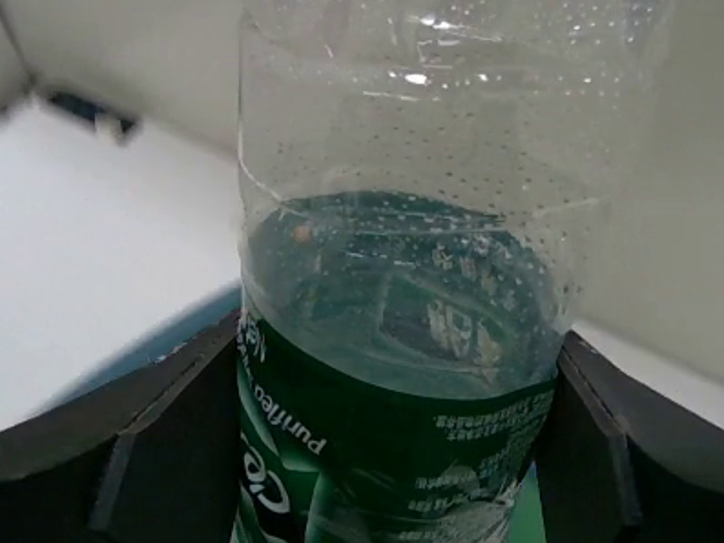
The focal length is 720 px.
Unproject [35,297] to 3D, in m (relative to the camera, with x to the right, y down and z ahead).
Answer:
(-0.269, 0.021, 0.614)

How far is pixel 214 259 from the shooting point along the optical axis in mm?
639

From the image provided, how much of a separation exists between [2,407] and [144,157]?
267 millimetres

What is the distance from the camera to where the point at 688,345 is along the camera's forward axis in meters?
0.57

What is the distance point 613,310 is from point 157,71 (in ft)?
1.54

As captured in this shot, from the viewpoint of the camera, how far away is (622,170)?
48.7 centimetres

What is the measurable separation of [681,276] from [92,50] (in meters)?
0.58

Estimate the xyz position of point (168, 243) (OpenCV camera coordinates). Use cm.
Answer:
(-17.0, -2.5, 64.7)

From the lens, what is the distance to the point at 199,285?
624 mm

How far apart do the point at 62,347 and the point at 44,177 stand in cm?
19.0

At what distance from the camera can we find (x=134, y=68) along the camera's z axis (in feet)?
2.30

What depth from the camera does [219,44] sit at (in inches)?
24.16

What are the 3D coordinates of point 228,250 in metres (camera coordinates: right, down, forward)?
(-0.116, -0.019, 0.643)

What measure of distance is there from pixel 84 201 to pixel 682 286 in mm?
526

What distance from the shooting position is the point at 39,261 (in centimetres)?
63.5

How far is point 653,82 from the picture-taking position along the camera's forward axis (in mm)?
432

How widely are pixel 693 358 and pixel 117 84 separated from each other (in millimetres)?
605

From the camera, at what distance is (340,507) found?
12.0 cm
